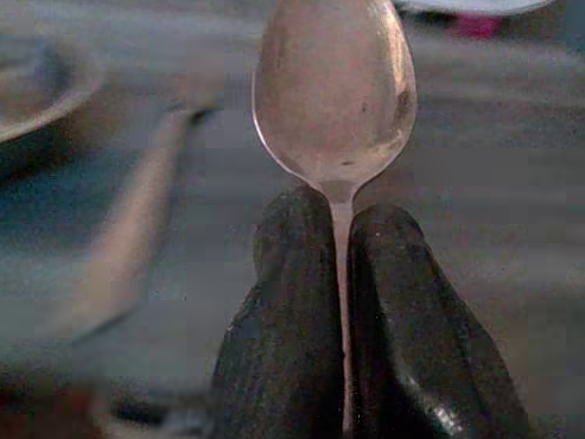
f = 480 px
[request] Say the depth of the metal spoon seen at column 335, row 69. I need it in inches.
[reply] 4.7
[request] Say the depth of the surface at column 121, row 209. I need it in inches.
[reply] 6.7
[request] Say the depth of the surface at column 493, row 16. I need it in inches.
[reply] 15.8
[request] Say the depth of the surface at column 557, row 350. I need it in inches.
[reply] 5.7
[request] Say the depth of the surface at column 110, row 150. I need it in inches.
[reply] 7.9
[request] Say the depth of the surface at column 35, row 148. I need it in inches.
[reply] 6.9
